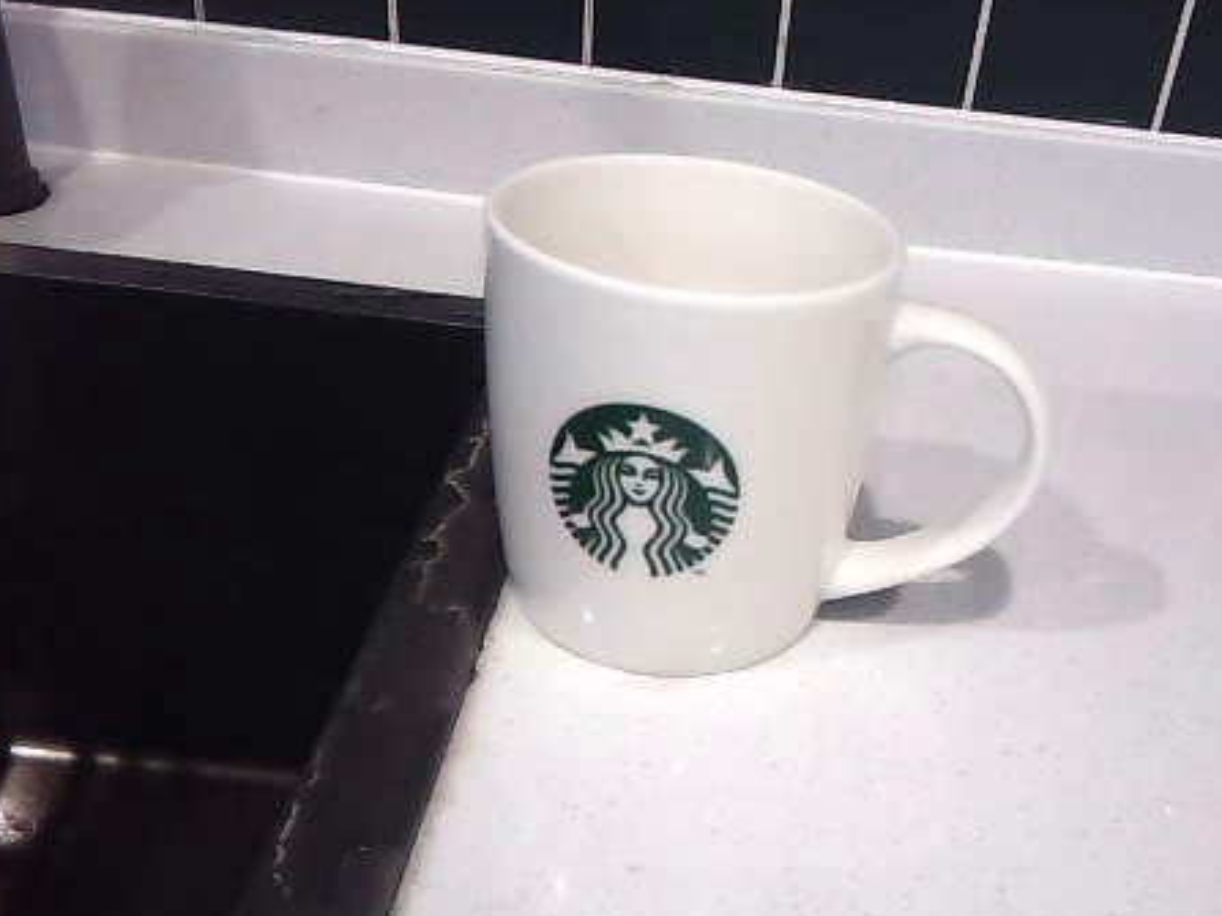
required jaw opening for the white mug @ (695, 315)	11.7 centimetres
